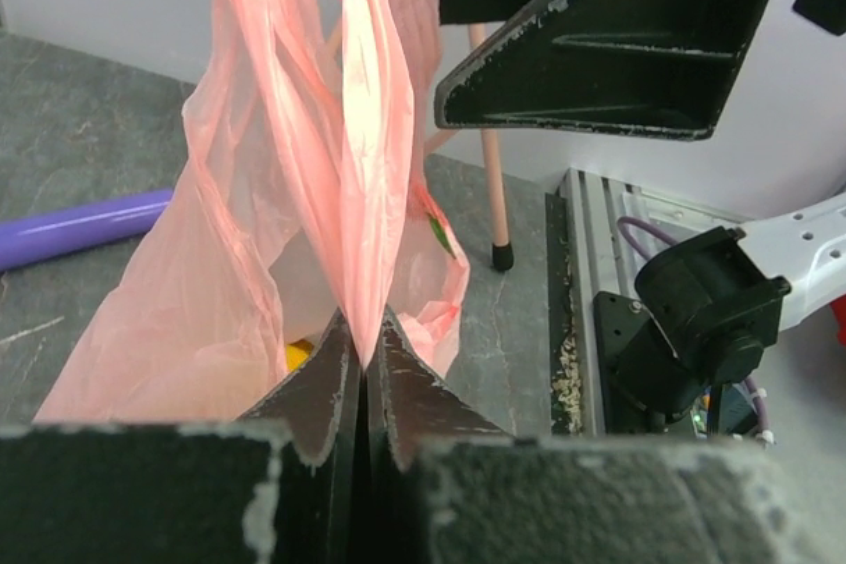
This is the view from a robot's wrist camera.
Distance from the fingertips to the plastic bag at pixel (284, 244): 0.038m.
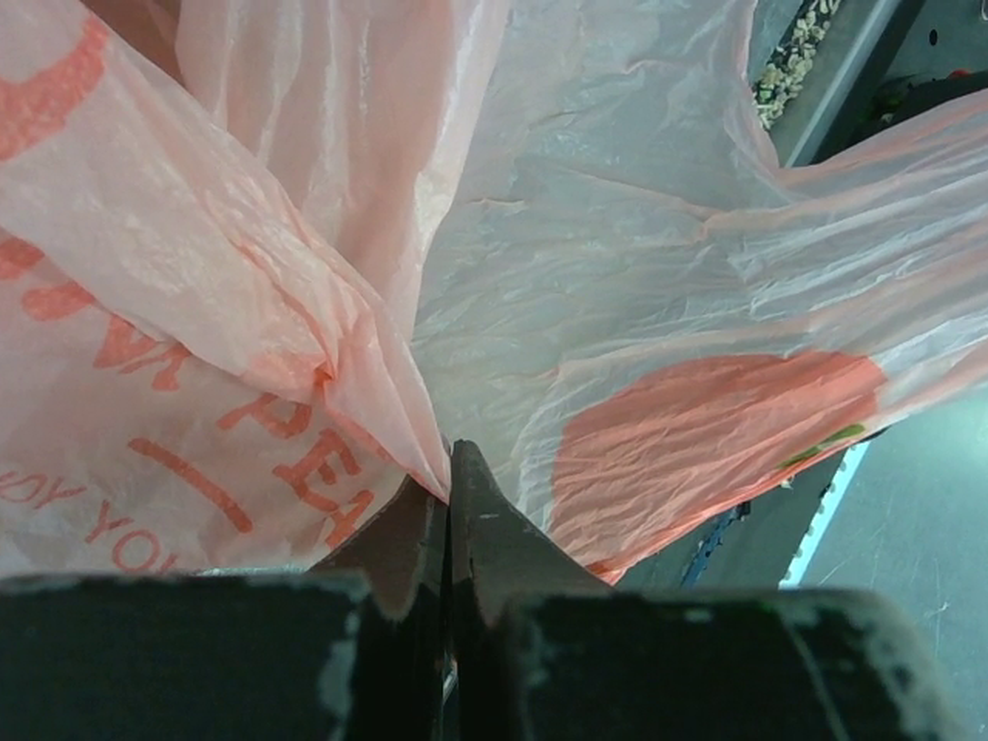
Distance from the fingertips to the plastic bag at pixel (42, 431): 0.093m.
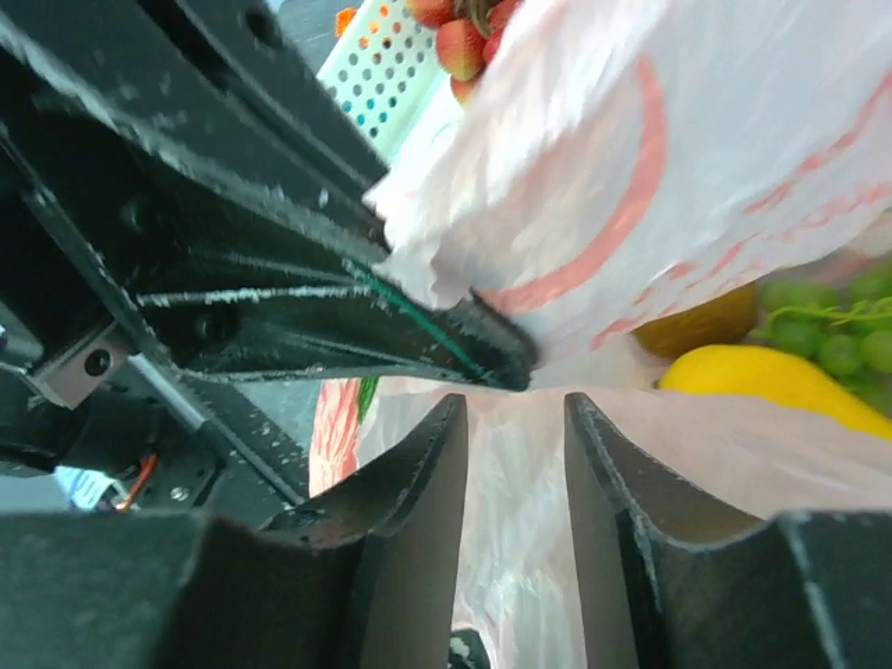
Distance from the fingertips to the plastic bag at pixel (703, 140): 0.082m.
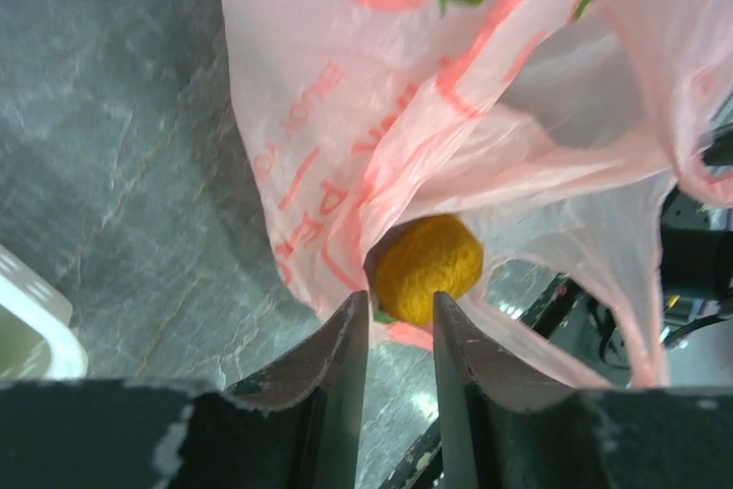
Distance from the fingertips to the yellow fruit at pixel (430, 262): 0.084m.
